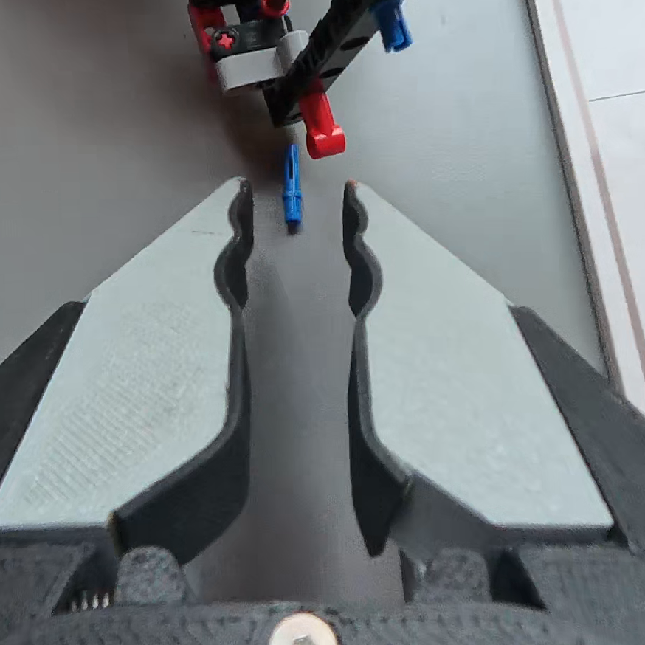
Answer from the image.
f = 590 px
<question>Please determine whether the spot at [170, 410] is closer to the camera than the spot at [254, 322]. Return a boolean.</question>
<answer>True</answer>
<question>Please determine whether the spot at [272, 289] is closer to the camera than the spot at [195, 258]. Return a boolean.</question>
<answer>False</answer>
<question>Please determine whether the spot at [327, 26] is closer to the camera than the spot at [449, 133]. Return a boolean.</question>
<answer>True</answer>
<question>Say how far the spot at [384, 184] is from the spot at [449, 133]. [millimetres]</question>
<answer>Around 24 millimeters.</answer>
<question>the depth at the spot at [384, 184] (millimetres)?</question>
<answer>The camera is 168 millimeters from the spot at [384, 184].</answer>
